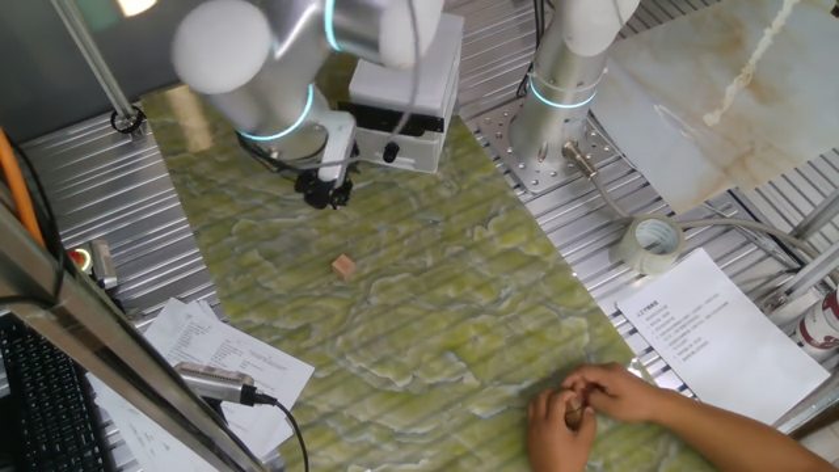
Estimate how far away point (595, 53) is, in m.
1.01
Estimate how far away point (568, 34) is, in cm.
97.3
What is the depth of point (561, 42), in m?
1.00
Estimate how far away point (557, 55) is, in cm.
102.6
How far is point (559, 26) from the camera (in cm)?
98.4
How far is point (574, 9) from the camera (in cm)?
92.1
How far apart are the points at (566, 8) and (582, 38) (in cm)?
6.7
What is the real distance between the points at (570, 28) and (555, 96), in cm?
16.1
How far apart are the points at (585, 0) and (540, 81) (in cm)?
20.8
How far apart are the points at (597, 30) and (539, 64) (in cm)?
14.1
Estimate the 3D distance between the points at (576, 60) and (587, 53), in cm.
2.3
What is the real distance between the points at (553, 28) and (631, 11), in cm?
12.4
